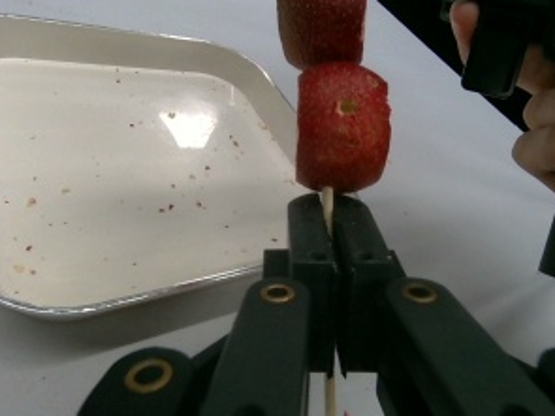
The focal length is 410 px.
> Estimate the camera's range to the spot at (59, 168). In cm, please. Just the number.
15.5
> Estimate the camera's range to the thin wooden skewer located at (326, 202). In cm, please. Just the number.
9.7
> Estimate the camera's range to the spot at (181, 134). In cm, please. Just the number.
19.6
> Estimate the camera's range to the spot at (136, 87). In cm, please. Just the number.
20.7
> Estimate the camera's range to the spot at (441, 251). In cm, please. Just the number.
22.2
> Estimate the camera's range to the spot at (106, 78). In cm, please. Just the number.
20.3
